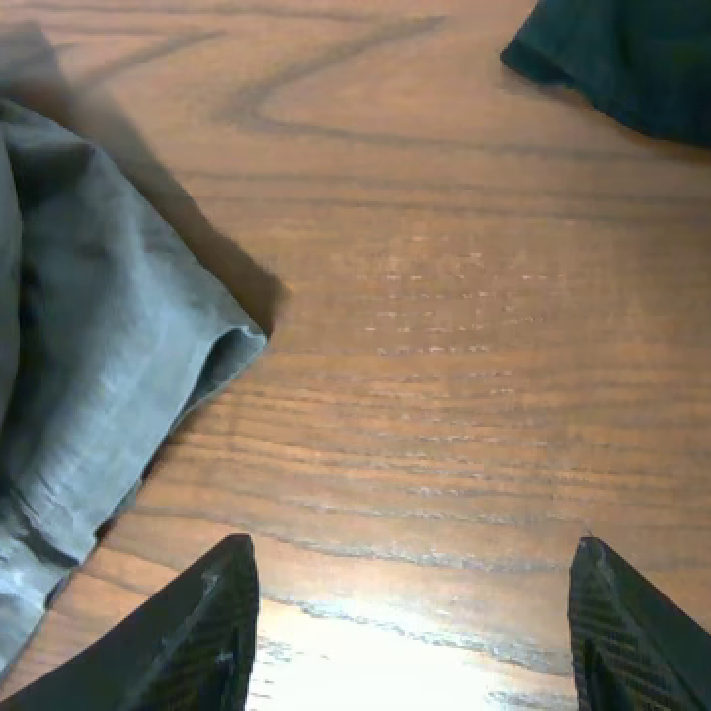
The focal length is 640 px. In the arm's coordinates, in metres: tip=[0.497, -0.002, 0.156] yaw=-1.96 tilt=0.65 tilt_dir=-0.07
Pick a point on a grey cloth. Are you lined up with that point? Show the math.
Grey cloth: at (18, 328)
Going straight down, the gripper lands at: (512, 514)
Gap right in the picture ≈ -0.220 m
Gap up in the picture ≈ 0.078 m
Picture right, in the arm's axes = (cos(yaw), sin(yaw)) = (cos(-1.96), sin(-1.96)) = (-0.379, -0.925)
Picture up, in the arm's axes = (-sin(yaw), cos(yaw)) = (0.925, -0.379)
Move = gap right * picture right + gap up * picture up = -0.220 * (-0.379, -0.925) + 0.078 * (0.925, -0.379) = (0.156, 0.174) m
Goal = tip + move = (0.497, -0.002) + (0.156, 0.174) = (0.653, 0.172) m
Distance to move = sqrt(0.156^2 + 0.174^2) = 0.234 m
Lined up (within 0.02 m)? 0.234 >= 0.02, so no
